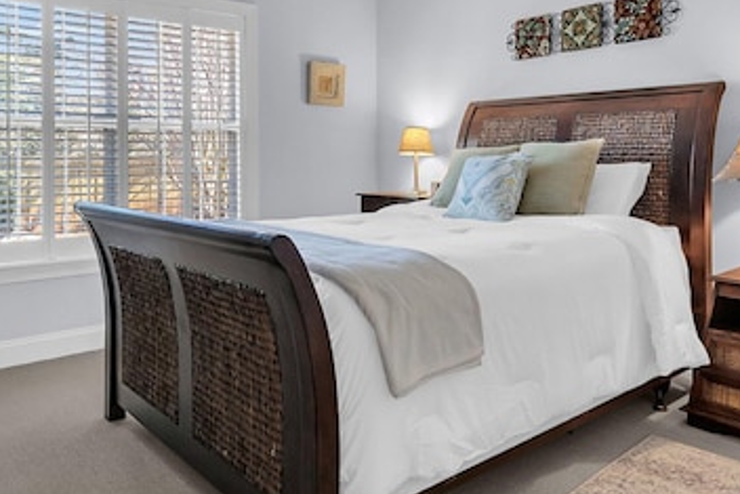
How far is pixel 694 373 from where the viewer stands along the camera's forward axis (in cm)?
284

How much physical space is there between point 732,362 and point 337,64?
3.36 m

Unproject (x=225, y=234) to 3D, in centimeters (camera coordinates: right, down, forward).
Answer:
(-37, -4, 166)

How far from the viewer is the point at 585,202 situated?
10.6ft

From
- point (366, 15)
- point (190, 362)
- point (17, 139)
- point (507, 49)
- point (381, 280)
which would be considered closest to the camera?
point (381, 280)

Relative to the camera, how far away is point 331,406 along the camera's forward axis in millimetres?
1593

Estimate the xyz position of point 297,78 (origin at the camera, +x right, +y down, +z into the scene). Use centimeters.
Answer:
(-54, -125, 474)

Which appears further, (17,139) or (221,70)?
(221,70)

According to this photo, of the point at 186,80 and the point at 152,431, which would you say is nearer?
the point at 152,431

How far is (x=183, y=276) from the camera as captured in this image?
211 centimetres

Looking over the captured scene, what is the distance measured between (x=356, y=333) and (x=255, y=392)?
386 mm

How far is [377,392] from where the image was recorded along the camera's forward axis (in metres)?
1.70

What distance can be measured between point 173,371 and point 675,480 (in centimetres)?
180

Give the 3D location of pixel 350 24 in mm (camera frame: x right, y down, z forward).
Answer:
(-160, -1759, 5019)

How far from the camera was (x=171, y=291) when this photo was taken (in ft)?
7.41

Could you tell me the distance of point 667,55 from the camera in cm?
345

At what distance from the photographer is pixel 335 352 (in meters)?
1.64

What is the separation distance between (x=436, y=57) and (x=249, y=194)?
66.5 inches

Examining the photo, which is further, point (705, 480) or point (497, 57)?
point (497, 57)

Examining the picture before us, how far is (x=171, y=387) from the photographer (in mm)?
2400

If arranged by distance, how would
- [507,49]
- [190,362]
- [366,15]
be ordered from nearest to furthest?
[190,362] → [507,49] → [366,15]

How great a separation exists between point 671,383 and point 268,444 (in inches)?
91.3

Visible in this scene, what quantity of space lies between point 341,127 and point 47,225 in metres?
2.25
